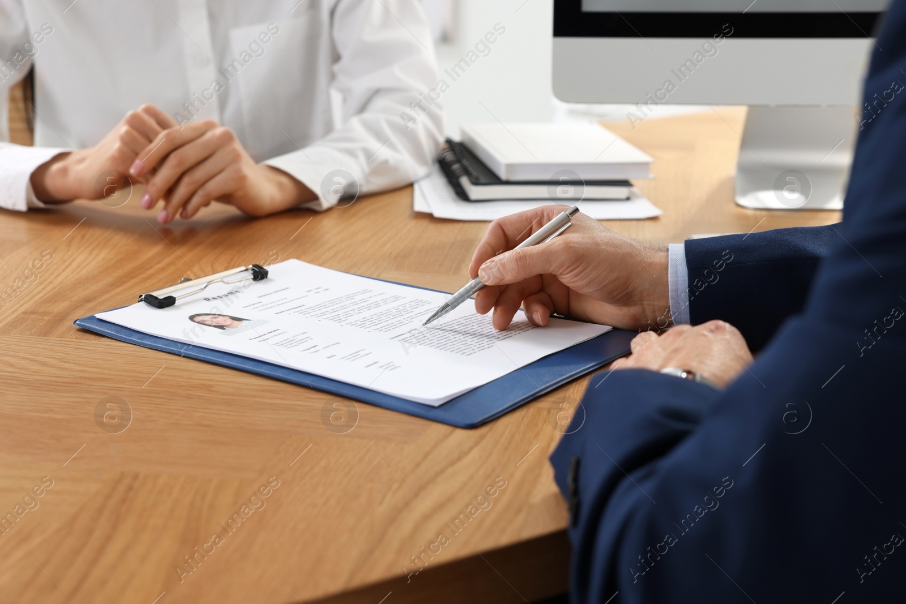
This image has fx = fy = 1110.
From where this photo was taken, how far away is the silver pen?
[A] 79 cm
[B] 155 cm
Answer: [A] 79 cm
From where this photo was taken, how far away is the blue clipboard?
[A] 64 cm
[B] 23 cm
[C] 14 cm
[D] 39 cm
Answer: [A] 64 cm
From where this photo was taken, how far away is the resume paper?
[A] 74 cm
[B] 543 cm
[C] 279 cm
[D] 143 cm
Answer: [A] 74 cm
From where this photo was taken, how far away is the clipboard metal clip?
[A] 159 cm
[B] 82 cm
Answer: [B] 82 cm
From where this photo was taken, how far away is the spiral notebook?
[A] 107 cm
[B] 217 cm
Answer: [A] 107 cm
